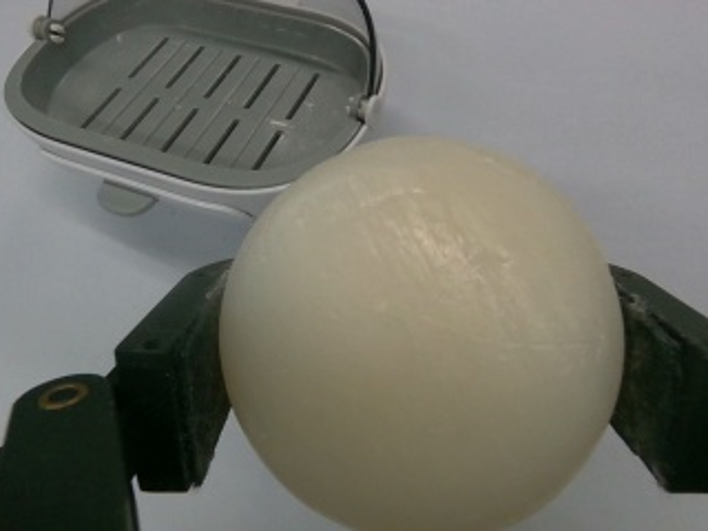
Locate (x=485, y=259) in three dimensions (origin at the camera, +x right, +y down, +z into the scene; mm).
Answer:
(19, -1, 70)

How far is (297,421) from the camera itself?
76 mm

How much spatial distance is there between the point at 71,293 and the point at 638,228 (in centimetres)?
22.0

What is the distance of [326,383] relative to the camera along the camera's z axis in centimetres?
7.3

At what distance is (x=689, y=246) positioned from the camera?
163 mm

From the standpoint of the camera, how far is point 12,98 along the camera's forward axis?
162 millimetres

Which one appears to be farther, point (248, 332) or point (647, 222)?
point (647, 222)

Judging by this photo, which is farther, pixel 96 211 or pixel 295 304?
pixel 96 211

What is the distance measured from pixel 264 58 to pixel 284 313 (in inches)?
5.43

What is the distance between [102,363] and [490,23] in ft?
0.689

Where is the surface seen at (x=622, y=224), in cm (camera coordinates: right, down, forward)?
(9.7, -1.5, 16.9)

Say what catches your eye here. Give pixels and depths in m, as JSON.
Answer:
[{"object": "soap bar", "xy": [421, 332], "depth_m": 0.070}, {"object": "soap dish", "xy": [191, 107], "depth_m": 0.171}]

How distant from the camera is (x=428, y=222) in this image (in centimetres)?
7.1

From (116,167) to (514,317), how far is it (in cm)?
13.2

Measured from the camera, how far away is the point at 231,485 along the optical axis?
164 millimetres

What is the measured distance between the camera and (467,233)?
0.232 ft

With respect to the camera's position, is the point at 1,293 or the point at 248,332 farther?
the point at 1,293

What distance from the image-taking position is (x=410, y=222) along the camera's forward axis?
0.071 meters
